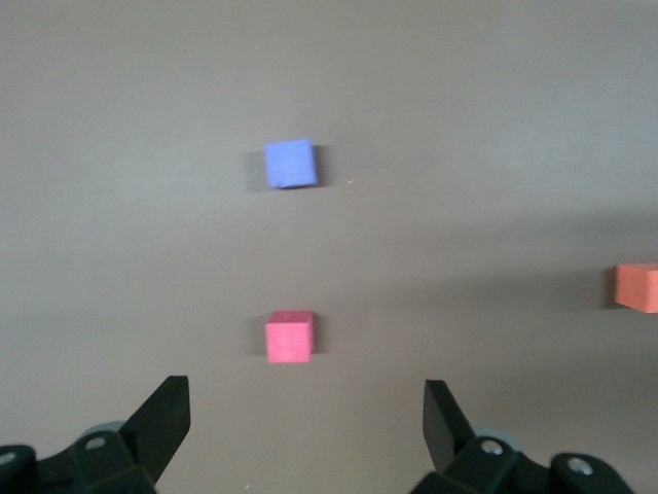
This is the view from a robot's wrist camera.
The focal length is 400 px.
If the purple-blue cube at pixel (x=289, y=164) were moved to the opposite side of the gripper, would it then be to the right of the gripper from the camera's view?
Yes.
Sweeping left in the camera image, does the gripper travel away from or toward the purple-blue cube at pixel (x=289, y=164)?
Toward.
